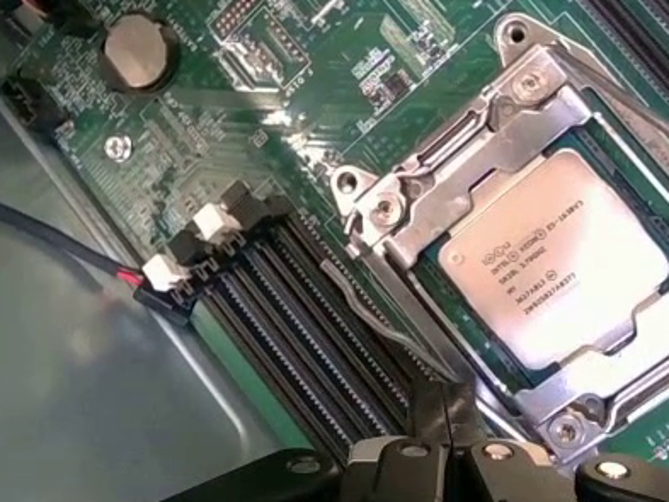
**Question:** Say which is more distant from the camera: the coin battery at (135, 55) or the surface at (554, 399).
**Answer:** coin battery at (135, 55)

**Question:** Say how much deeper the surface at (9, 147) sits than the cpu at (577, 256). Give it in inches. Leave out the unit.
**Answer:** 1.6

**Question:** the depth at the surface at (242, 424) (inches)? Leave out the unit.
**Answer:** 7.5

